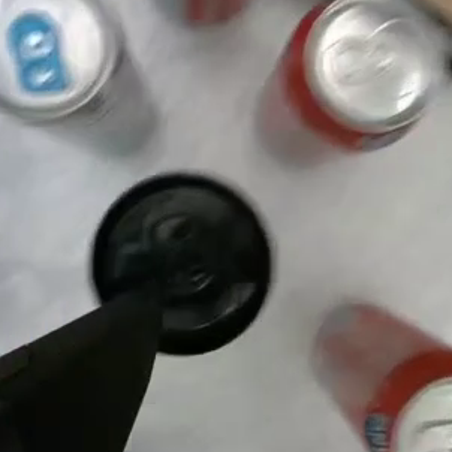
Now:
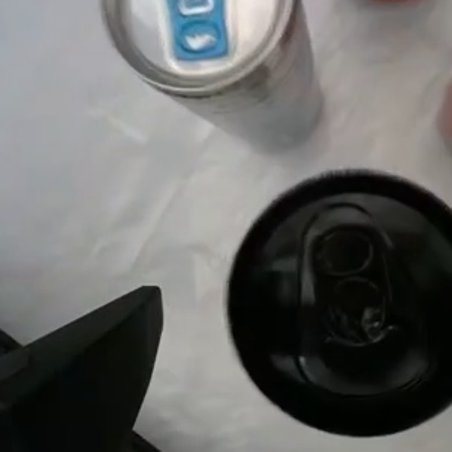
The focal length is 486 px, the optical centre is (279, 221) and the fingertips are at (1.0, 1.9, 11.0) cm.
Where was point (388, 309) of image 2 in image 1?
[209, 265]
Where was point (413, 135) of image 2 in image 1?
[236, 133]
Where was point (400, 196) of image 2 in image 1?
[209, 187]
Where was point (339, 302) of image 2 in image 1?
[173, 265]
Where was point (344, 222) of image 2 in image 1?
[171, 211]
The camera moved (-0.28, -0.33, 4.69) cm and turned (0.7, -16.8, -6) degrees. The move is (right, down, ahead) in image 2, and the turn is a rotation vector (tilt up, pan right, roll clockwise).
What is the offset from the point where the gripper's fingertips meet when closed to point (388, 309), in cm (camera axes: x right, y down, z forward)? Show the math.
In image 1: (209, 265)
Lens distortion: small
Corrected for the turn = (209, 265) rotated by (-0.7, 16.8, 6) degrees = (348, 271)
Shift in x = 348 − 388 = -40 px
Pixels from centre = 348 − 279 = 69 px
Depth = (focal length × move right − pixels from centre × move ahead) / shift = (486 × (-0.28) − 69 × 4.69) / (-40) = (-136.08 − 323.61) / (-40) = -459.69 / (-40) = 11.5 cm
Right of the camera = (x − centre x) × depth / focal length = (388 − 279) × 11.5 / 486 = 2.6 cm
Down from the camera = (y − centre y) × depth / focal length = (309 − 221) × 11.5 / 486 = 2.1 cm
From the fingertips = (right, down, depth) − fingertips = (2.6, 2.1, 11.5) − (1.0, 1.9, 11.0) = (1.6, 0.2, 0.5) cm
Between the fingers? yes
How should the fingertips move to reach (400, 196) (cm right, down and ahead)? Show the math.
In image 1: (209, 187)
Lens distortion: small
Corrected for the turn = (209, 187) rotated by (-0.7, 16.8, 6) degrees = (356, 193)
Shift in x = 356 − 400 = -44 px
Pixels from centre = 356 − 279 = 77 px
Depth = (focal length × move right − pixels from centre × move ahead) / shift = (486 × (-0.28) − 77 × 4.69) / (-44) = (-136.08 − 361.13) / (-44) = -497.21 / (-44) = 11.3 cm
Right of the camera = (x − centre x) × depth / focal length = (400 − 279) × 11.3 / 486 = 2.8 cm
Down from the camera = (y − centre y) × depth / focal length = (196 − 221) × 11.3 / 486 = -0.6 cm
From the fingertips = (right, down, depth) − fingertips = (2.8, -0.6, 11.3) − (1.0, 1.9, 11.0) = (1.8, -2.5, 0.3) cm
Between the fingers? no
